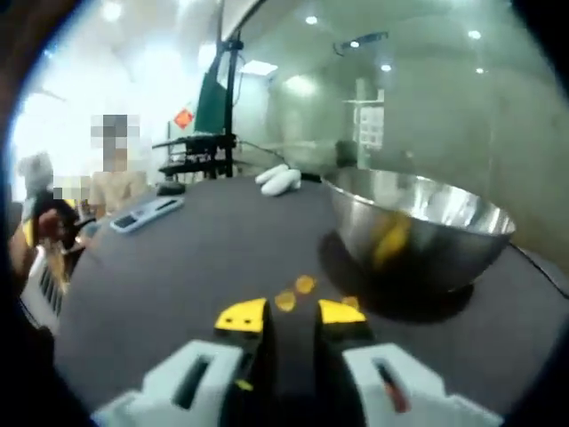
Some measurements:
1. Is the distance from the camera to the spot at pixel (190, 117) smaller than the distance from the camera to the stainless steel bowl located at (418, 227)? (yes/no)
no
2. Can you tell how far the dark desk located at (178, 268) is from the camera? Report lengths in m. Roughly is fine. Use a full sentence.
The distance between the lens and the dark desk located at (178, 268) is 0.16 m.
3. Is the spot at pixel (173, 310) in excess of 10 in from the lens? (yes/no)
no
